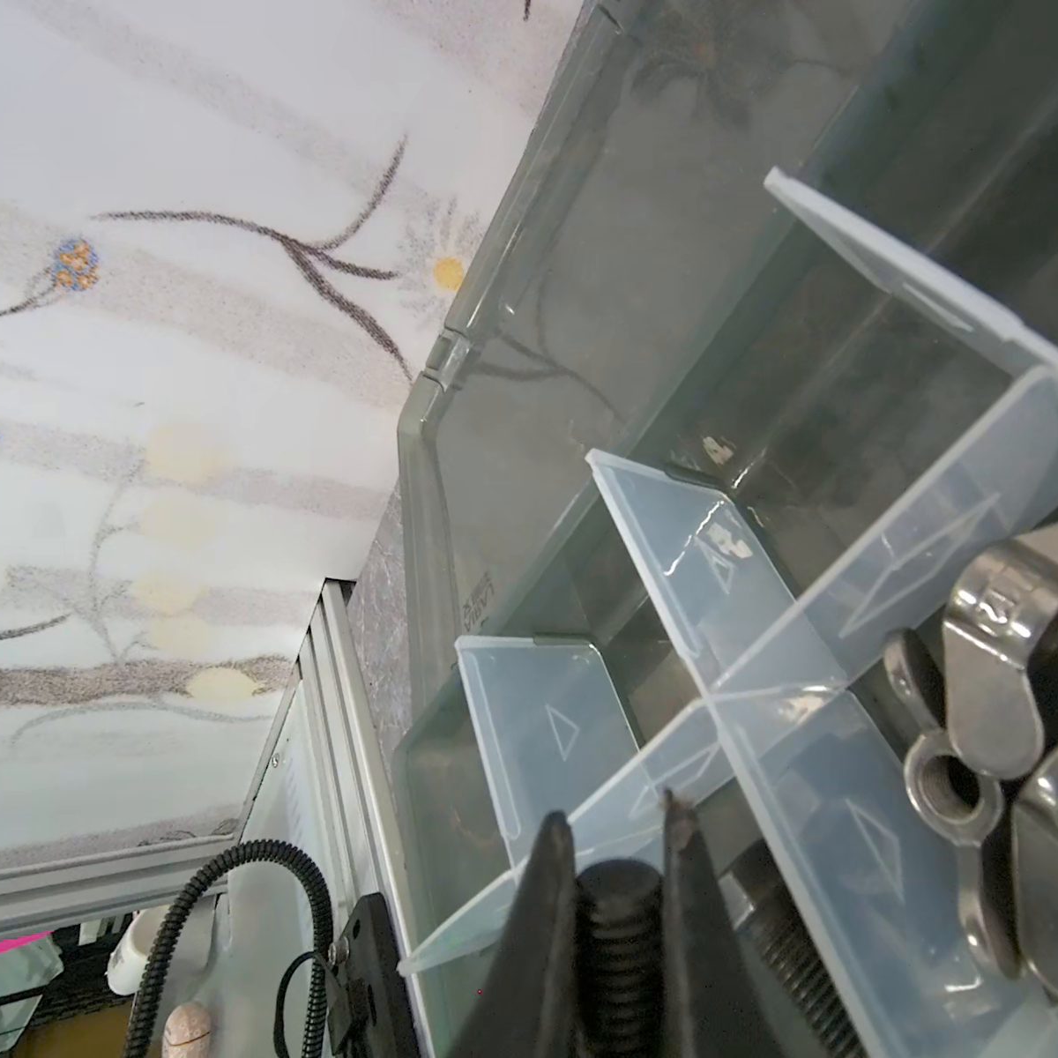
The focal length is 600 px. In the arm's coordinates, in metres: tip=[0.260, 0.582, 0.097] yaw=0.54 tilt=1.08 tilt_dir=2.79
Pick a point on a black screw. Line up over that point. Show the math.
Black screw: at (619, 924)
Spot straight below the gripper: (849, 799)
Gap right in the picture: about 0.020 m (measured parallel to the ground, though from here the point appears left of the landing spot)
Gap up in the picture: about -0.002 m
Picture right, in the arm's axes = (cos(yaw), sin(yaw)) = (cos(0.54), sin(0.54)) = (0.858, 0.514)
Picture up, in the arm's axes = (-sin(yaw), cos(yaw)) = (-0.514, 0.858)
Move = gap right * picture right + gap up * picture up = 0.020 * (0.858, 0.514) + (-0.002) * (-0.514, 0.858) = (0.018, 0.009) m
Target = tip + move = (0.260, 0.582) + (0.018, 0.009) = (0.278, 0.591) m
Length of the move = sqrt(0.018^2 + 0.009^2) = 0.02012 m
Lined up to begin with (within 0.02 m)? 0.02012 >= 0.02, so no
